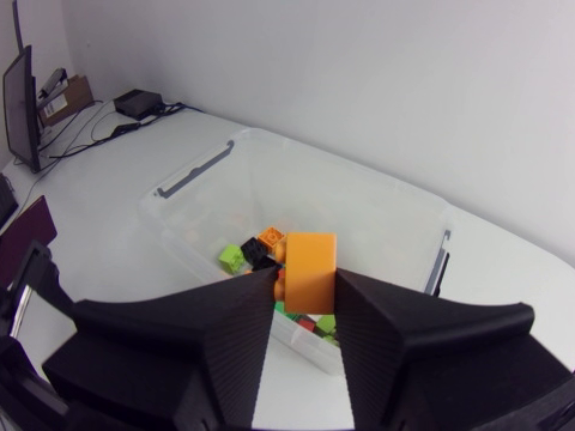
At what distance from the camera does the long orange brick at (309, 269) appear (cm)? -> Roughly 10.0 cm.
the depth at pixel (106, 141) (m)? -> Roughly 0.731 m.
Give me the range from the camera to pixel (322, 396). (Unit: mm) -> Roughly 271 mm.
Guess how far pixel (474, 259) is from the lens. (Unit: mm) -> Roughly 385 mm.
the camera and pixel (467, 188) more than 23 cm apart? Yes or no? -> Yes.
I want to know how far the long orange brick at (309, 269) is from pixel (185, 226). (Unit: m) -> Roughly 0.258 m.
